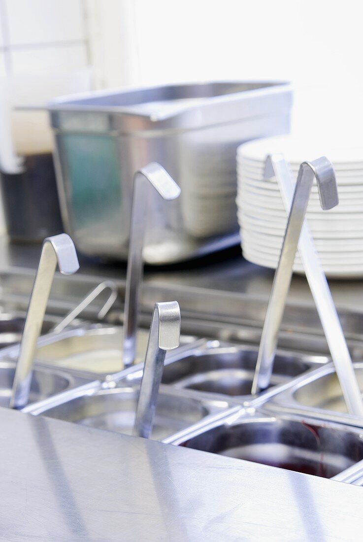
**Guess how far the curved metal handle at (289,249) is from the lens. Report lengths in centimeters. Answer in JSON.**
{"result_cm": 104.7}

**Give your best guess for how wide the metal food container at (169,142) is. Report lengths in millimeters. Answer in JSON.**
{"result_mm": 286}

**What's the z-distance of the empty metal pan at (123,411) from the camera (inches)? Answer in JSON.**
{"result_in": 45.7}

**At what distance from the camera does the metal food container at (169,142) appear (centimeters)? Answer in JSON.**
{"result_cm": 133.7}

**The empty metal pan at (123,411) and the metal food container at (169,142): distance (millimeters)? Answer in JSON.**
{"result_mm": 334}

